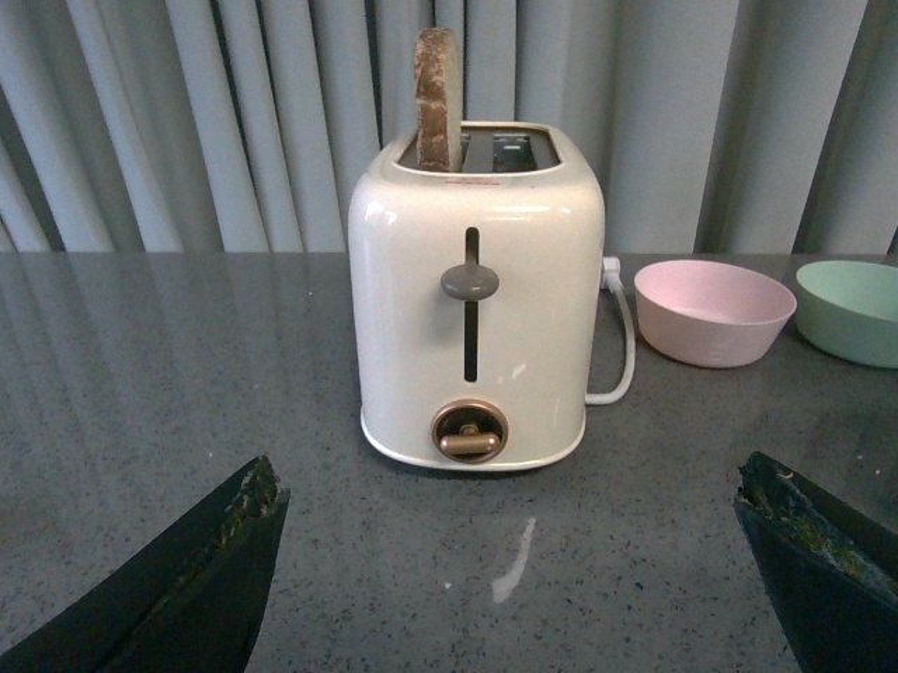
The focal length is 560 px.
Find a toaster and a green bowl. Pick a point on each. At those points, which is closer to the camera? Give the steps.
Toaster: pixel (474, 262), depth ~ 24.6 cm
Green bowl: pixel (846, 314), depth ~ 40.5 cm
Compare the depths: 24.6 < 40.5
Answer: toaster
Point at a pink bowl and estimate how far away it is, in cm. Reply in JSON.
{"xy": [727, 302], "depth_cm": 47.5}
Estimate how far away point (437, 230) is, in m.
0.245
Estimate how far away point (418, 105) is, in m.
0.303
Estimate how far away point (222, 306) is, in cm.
51.6
